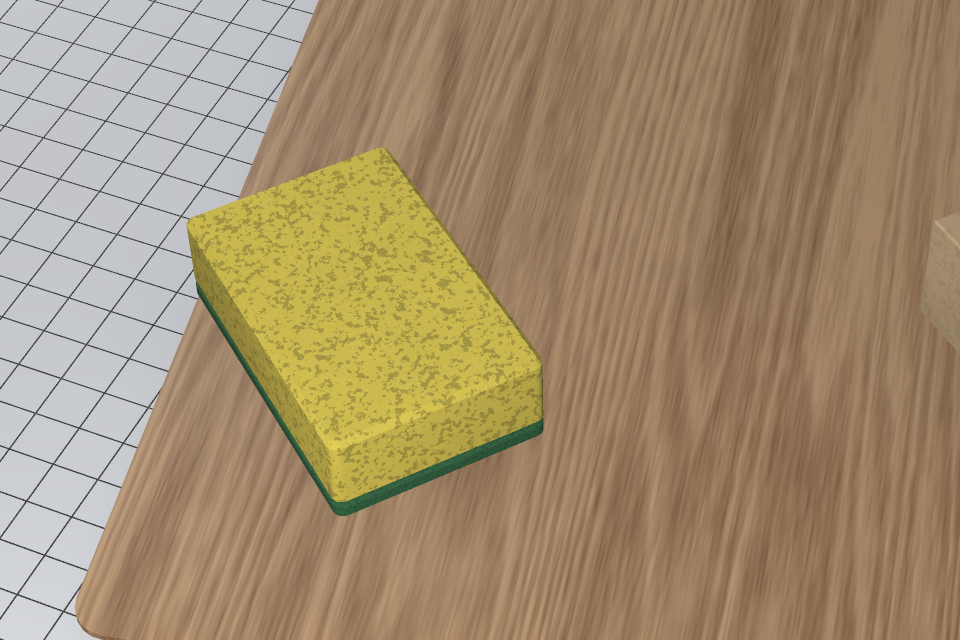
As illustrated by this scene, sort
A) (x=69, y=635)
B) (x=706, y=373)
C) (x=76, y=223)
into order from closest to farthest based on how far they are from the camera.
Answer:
(x=69, y=635) → (x=706, y=373) → (x=76, y=223)

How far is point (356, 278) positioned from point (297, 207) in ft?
0.128

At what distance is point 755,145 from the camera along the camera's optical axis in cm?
90.6

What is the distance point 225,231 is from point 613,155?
15.1 centimetres

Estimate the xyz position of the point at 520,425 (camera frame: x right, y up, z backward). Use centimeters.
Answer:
(1.3, -3.3, -80.7)

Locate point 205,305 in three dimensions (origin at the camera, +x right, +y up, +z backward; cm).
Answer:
(-9.2, 0.5, -85.8)

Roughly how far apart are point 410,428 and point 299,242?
3.33 inches

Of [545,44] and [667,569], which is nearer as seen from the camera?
[667,569]

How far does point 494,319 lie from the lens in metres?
0.804

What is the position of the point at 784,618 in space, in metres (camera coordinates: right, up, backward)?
(0.091, -0.089, -0.765)

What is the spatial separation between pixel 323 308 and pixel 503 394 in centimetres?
6.5

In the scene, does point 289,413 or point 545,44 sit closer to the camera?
point 289,413

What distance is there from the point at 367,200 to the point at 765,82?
172 millimetres

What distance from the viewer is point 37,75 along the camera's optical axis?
37.25 inches

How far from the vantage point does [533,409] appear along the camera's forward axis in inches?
31.69

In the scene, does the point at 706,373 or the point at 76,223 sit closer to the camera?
the point at 706,373

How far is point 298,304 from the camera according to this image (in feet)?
2.661

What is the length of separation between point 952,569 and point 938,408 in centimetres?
6.5

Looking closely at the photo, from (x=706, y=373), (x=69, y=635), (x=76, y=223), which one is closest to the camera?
(x=69, y=635)

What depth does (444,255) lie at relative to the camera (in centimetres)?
82.4

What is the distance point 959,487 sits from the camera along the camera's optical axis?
797 mm

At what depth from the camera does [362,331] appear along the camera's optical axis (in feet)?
2.632

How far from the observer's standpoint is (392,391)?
0.785m
